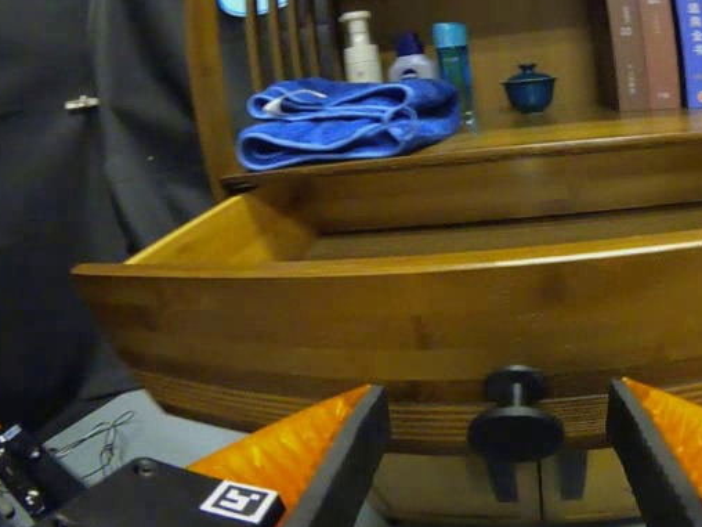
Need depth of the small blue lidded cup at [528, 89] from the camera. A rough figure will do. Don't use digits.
forty-seven centimetres
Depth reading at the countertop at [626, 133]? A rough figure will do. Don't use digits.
twenty-eight centimetres
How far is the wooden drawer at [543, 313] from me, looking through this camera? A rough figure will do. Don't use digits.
fifteen centimetres
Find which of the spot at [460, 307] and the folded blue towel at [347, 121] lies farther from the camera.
the folded blue towel at [347, 121]
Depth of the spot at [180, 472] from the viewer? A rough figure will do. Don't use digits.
nine centimetres
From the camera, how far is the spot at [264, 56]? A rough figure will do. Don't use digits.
forty-nine centimetres
